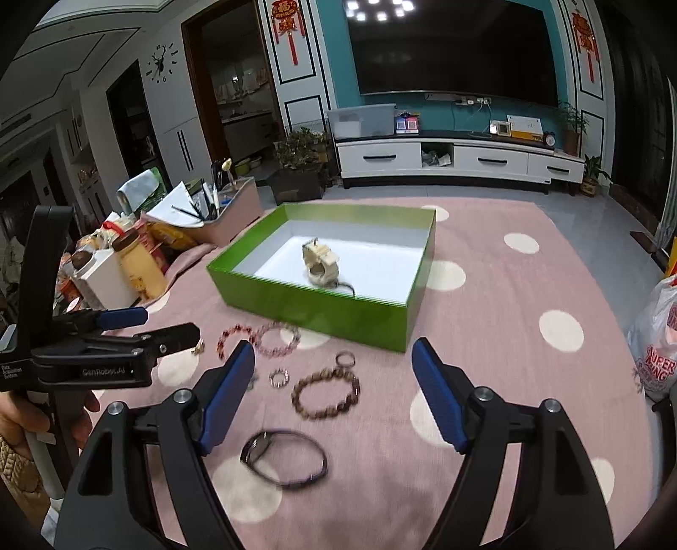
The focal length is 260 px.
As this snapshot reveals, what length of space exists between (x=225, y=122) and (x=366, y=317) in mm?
3256

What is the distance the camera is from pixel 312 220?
46.8 centimetres

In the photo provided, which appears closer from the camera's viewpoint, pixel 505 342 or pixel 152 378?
pixel 505 342

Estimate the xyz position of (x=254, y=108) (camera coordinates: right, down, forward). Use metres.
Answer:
(-1.281, -2.654, 3.423)

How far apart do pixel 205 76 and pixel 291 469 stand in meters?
3.136

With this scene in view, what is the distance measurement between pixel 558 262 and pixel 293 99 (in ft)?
7.262

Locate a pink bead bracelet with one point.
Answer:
(279, 337)

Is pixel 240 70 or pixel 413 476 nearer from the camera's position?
pixel 413 476

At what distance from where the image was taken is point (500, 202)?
48.8 centimetres

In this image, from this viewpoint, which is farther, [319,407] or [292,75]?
[292,75]

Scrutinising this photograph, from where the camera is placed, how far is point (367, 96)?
5.619 feet

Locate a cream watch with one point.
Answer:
(320,264)

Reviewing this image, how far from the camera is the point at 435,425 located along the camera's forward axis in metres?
0.194

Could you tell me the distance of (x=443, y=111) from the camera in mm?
1630

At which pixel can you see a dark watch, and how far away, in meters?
(285,459), 0.190 meters

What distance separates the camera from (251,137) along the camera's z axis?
3.128 m

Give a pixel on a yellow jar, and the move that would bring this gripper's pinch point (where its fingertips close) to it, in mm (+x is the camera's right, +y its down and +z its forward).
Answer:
(139, 262), offset (-370, -60, 262)

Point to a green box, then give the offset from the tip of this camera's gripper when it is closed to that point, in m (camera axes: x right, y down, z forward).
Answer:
(317, 307), offset (-0.019, -0.002, 0.144)

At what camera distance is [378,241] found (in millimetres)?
433

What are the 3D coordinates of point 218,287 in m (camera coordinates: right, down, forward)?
(-0.170, 0.019, 0.354)

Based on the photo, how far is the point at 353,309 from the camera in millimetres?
250

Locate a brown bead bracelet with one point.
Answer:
(326, 393)

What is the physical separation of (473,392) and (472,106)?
2237 millimetres
